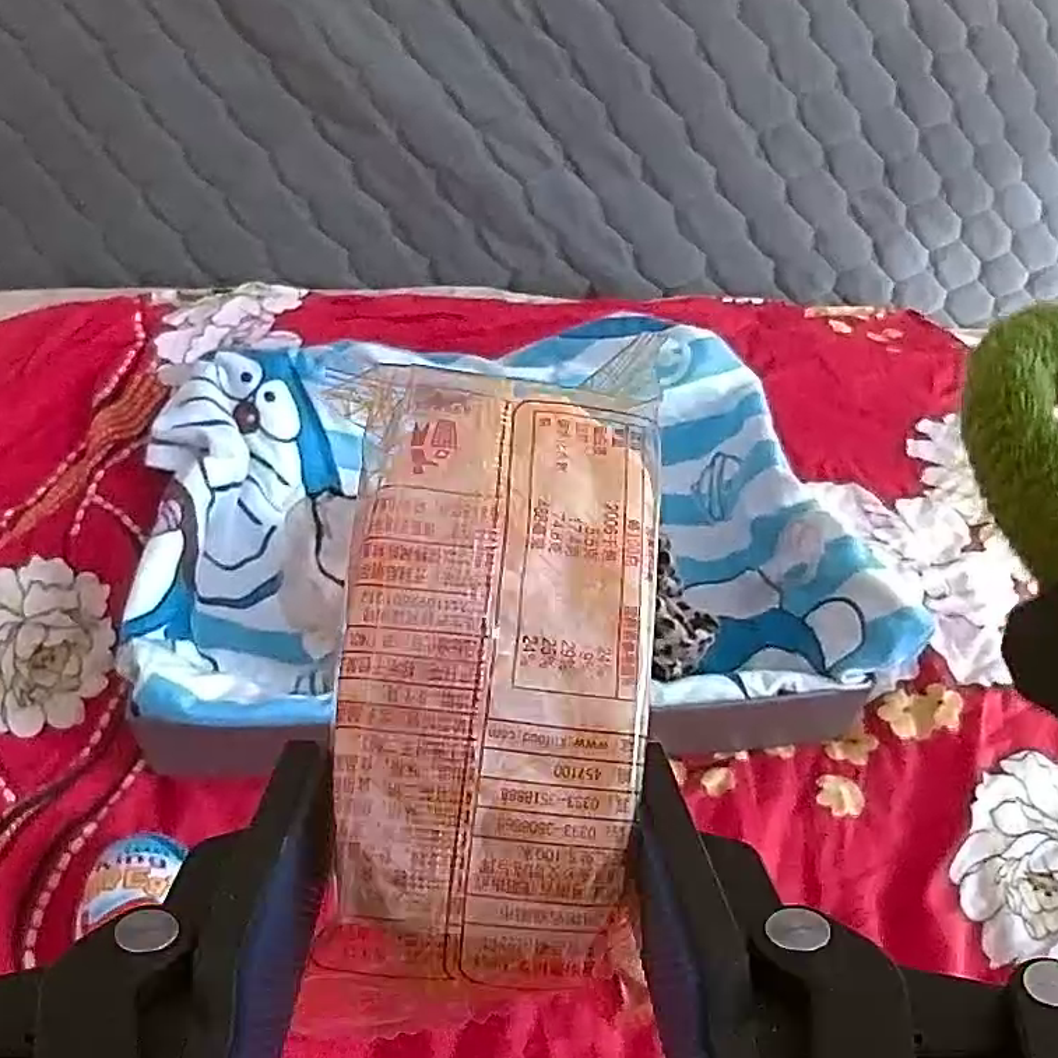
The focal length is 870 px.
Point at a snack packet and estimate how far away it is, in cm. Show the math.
Position in the image: (491, 716)
Endpoints: (335, 688), (646, 717)
Apparent size = √((646 − 335)² + (717 − 688)²) = 312 px
Real size ≈ 3.7 cm
Distance from the camera = focal length × real size ÷ apparent size = 870 × 3.7 ÷ 312 = 10.3 cm
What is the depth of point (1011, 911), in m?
0.276
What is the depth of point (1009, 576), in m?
0.421
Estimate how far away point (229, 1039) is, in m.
0.065
